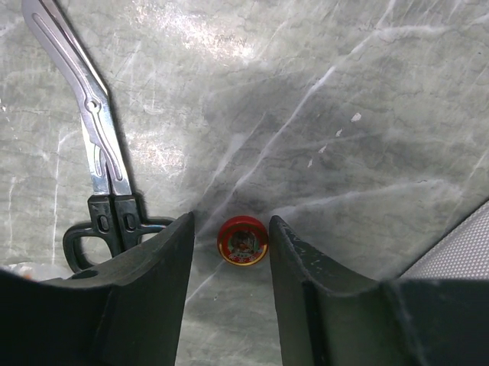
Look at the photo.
What is the fingertip distance to the small red tin at (242,241)? Measure in inches. Reply in plain English. Answer: Right now, the small red tin at (242,241) is 0.5 inches from the gripper tips.
